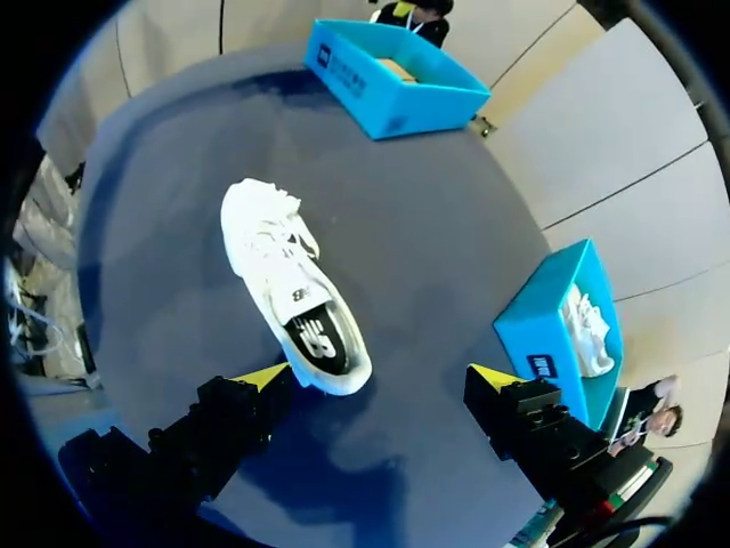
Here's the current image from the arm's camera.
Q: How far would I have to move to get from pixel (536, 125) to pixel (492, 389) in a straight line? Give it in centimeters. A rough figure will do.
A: 172
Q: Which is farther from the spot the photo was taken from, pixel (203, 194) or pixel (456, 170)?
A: pixel (456, 170)
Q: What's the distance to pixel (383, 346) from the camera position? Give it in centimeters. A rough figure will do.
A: 32
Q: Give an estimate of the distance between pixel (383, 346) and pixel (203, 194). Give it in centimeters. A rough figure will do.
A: 36
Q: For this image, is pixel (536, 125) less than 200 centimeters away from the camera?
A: Yes
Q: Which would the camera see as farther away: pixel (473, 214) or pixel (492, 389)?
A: pixel (473, 214)
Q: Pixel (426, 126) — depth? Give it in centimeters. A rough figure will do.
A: 44
